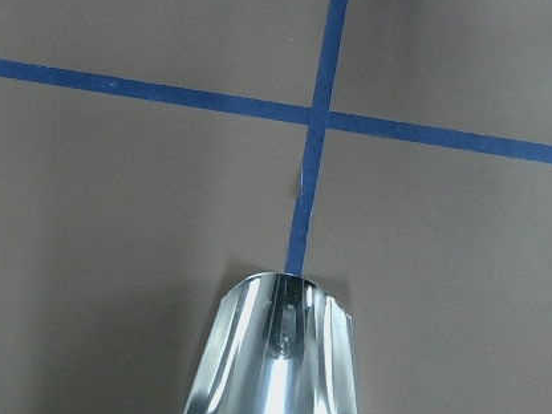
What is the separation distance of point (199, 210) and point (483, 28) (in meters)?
0.189

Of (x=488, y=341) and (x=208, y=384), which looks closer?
(x=208, y=384)

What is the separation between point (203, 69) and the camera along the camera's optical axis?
1.118 ft

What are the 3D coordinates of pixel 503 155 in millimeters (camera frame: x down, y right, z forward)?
(-29, 127, 349)

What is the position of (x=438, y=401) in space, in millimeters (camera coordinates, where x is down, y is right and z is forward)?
(108, 91, 358)

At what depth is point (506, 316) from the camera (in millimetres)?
356

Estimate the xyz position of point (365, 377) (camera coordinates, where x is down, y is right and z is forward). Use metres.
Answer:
(0.096, 0.050, 0.357)

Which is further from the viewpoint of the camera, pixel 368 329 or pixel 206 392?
pixel 368 329

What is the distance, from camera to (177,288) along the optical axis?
1.148 ft

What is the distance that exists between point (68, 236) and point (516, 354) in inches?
10.28

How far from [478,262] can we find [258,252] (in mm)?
123

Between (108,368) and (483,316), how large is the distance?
0.214m

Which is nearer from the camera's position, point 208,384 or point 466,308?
point 208,384

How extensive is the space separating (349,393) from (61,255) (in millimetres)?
176

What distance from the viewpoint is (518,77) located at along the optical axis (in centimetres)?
34.6

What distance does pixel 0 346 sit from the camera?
0.350 meters

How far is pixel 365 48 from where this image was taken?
34.2cm

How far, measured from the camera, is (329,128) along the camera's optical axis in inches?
13.59

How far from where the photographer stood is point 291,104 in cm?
34.4

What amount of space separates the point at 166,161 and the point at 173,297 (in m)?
0.078

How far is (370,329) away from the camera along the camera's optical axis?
0.354 meters
